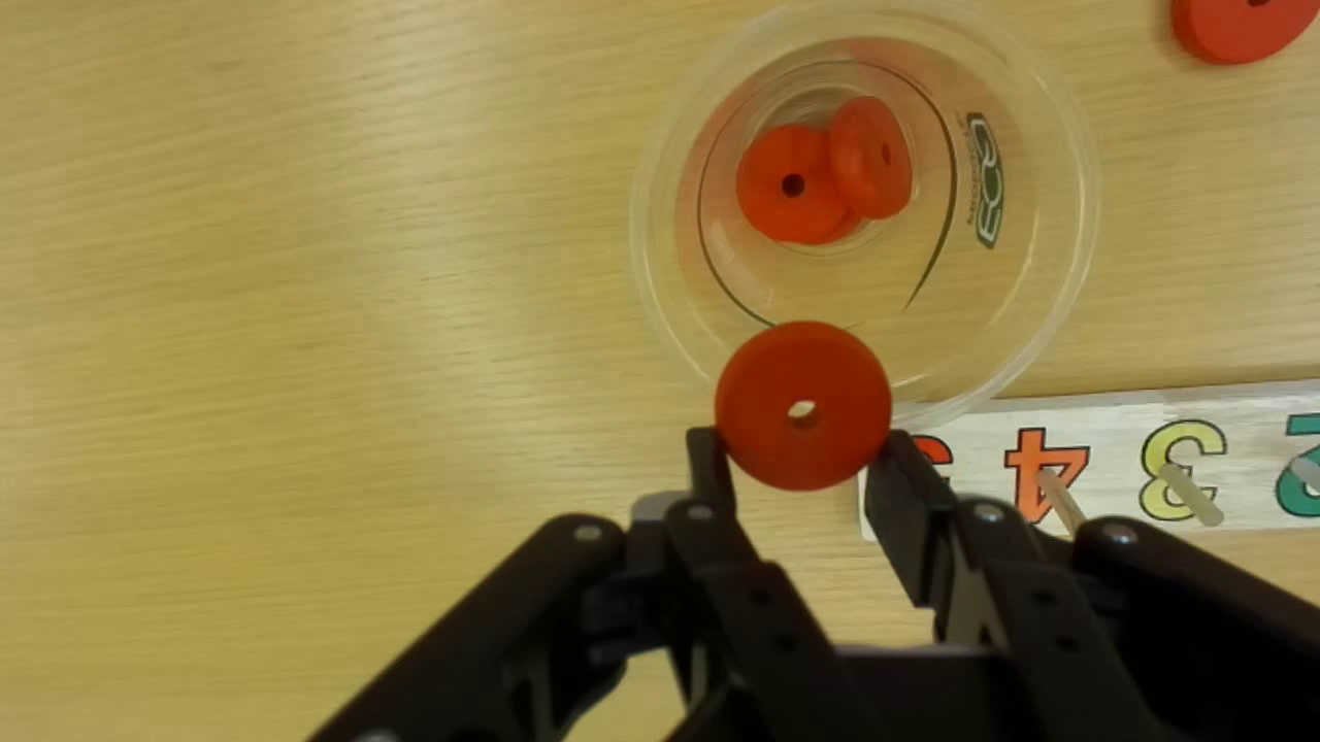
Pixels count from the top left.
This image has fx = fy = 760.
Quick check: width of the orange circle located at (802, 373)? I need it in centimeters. 3.7
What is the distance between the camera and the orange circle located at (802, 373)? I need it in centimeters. 15.5
